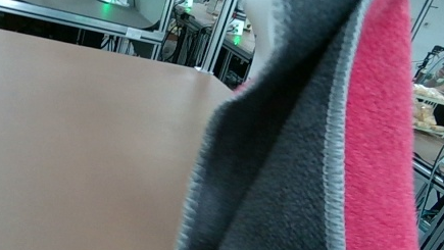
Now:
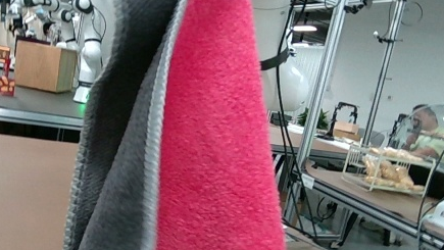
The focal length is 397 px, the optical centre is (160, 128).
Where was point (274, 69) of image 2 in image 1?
hidden
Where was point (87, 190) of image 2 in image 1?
[201, 210]
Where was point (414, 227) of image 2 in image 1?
[430, 168]
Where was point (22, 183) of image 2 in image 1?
[51, 91]
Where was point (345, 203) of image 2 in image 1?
hidden
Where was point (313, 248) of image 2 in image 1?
hidden
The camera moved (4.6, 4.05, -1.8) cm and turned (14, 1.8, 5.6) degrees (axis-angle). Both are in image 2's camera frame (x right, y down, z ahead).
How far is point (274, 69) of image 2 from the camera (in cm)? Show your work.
Same point in image 1: hidden, so can't triangulate
Depth ≈ 86.8 cm
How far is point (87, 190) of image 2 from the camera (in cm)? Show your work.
Same point in image 1: (201, 210)
Lens distortion: small
Corrected for the turn = (201, 210) rotated by (-14, -1.8, -5.6) degrees = (205, 314)
Parallax in y = 314 − 190 = 124 px
Pixels from centre = 314 − 128 = 186 px
Depth = (focal length × move down − pixels from centre × move ahead) ÷ parallax = (397 × 4.05 − 186 × (-1.8)) ÷ 124 = (1607.85 − (-334.8)) ÷ 124 = 1942.65 ÷ 124 = 15.7 cm
